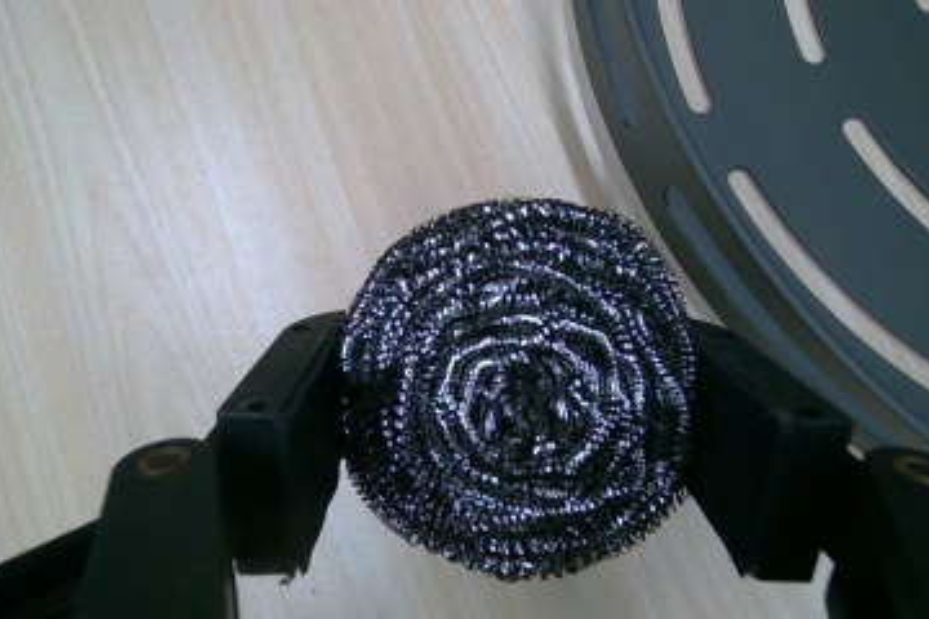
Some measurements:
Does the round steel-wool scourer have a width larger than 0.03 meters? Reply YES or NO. YES.
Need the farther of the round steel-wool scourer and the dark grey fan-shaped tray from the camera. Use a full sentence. Checking the round steel-wool scourer against the dark grey fan-shaped tray, the farther from the camera turns out to be the dark grey fan-shaped tray.
